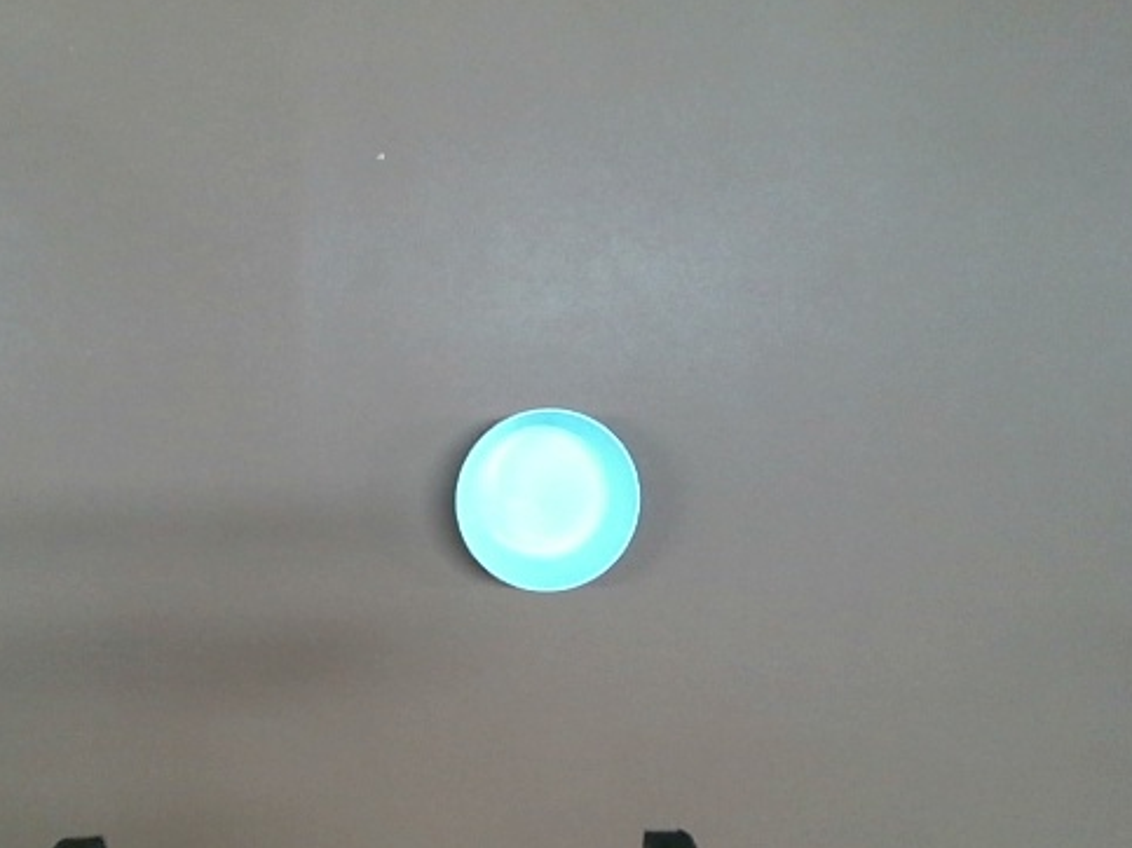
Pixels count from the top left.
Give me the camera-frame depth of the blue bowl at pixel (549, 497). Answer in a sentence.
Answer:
From where the picture was taken, the blue bowl at pixel (549, 497) is about 60.3 centimetres away.
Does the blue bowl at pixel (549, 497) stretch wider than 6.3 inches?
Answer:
no
